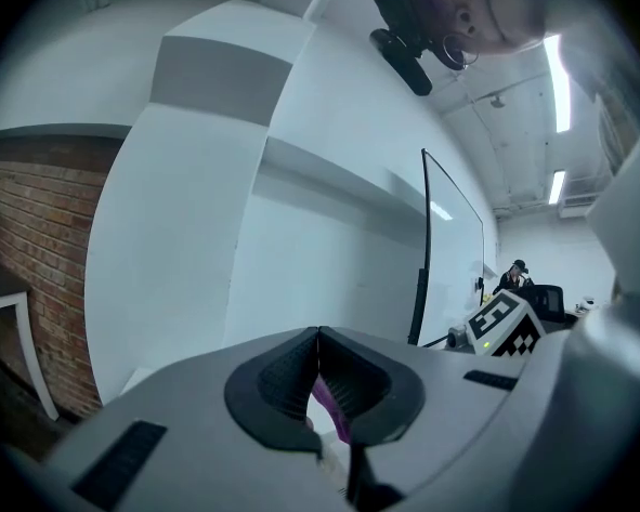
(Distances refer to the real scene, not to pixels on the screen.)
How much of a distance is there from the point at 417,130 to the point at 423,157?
632 mm

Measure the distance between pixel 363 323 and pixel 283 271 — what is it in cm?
50.5

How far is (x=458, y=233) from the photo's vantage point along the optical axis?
765 millimetres

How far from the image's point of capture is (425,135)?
0.997 metres

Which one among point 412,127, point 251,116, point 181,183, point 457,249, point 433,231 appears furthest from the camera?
point 412,127

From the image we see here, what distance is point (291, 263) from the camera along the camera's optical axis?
24.69 inches

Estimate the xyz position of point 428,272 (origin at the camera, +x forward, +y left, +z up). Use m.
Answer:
(0.558, -0.412, -0.065)

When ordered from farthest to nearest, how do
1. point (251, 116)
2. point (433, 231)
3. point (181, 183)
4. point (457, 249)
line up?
point (457, 249) > point (433, 231) > point (251, 116) > point (181, 183)

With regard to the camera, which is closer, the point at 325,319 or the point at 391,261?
the point at 325,319

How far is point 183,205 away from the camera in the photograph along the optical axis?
0.308m

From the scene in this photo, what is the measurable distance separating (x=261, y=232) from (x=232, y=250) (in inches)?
8.70

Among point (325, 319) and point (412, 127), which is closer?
point (325, 319)

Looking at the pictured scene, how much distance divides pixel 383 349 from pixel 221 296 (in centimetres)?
38.7

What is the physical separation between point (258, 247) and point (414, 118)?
4.863 feet

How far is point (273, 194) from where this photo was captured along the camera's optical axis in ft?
1.933

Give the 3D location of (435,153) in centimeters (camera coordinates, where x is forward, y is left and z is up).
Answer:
(106.8, -98.5, 86.0)

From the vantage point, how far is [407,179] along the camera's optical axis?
30.24 inches

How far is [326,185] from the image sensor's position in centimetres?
69.7

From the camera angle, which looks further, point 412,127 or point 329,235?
point 412,127

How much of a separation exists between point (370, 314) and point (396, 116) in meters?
1.248

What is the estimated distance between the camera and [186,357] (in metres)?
0.301

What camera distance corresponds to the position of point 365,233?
804mm

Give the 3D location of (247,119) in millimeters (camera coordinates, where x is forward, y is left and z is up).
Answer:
(362, 210, 395)
